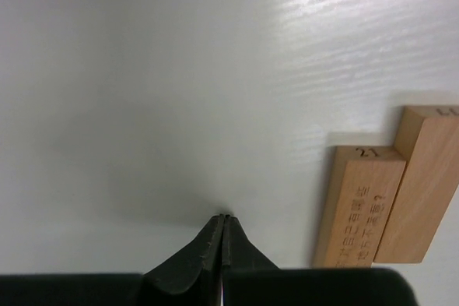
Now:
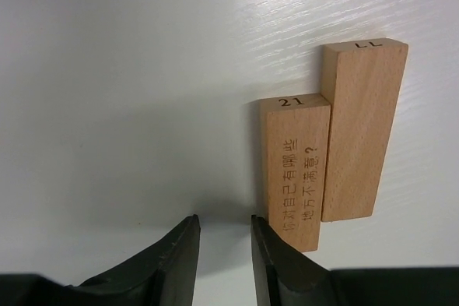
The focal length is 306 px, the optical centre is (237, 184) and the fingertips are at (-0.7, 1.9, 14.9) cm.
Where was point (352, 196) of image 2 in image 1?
[407, 243]
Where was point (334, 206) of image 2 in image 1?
[389, 250]
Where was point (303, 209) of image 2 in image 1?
[359, 249]
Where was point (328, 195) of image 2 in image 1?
[385, 239]
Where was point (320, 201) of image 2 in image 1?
[377, 244]
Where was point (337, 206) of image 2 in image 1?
[391, 250]
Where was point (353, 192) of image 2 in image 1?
[409, 240]
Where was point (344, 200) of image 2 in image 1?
[399, 246]
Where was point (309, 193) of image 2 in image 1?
[368, 235]
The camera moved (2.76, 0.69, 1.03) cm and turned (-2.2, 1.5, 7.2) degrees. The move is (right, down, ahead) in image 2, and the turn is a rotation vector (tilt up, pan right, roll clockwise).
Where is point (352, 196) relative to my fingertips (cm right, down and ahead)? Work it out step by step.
Match in image 1: (407, 243)
Lens distortion: small
With the camera's turn undone = (407, 243) rotated by (2.2, -1.5, -7.2) degrees = (401, 209)
Disparity in x = 401 - 352 = 49 px
Pixels from centre = 401 - 237 = 164 px
Depth = (focal length * move right - pixels from centre * move ahead) / disparity = (306 * 2.76 - 164 * 1.03) / 49 = (844.56 - 168.92) / 49 = 675.64 / 49 = 13.8 cm
Right of the camera = (x - centre x) * depth / focal length = (352 - 237) * 13.8 / 306 = 5.2 cm
Down from the camera = (y - centre y) * depth / focal length = (196 - 184) * 13.8 / 306 = 0.5 cm
Offset = (right, down, depth) - fingertips = (5.2, 0.5, 13.8) - (-0.7, 1.9, 14.9) = (5.9, -1.4, -1.1) cm
If I closed now, would that point be between the fingertips? no
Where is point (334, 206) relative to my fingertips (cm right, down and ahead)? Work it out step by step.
Match in image 1: (389, 250)
Lens distortion: small
With the camera's turn undone = (389, 250) rotated by (2.2, -1.5, -7.2) degrees = (384, 218)
Disparity in x = 384 - 334 = 50 px
Pixels from centre = 384 - 237 = 147 px
Depth = (focal length * move right - pixels from centre * move ahead) / disparity = (306 * 2.76 - 147 * 1.03) / 50 = (844.56 - 151.41) / 50 = 693.15 / 50 = 13.9 cm
Right of the camera = (x - centre x) * depth / focal length = (334 - 237) * 13.9 / 306 = 4.4 cm
Down from the camera = (y - centre y) * depth / focal length = (206 - 184) * 13.9 / 306 = 1.0 cm
Offset = (right, down, depth) - fingertips = (4.4, 1.0, 13.9) - (-0.7, 1.9, 14.9) = (5.1, -0.9, -1.0) cm
If I closed now, would that point be between the fingertips? no
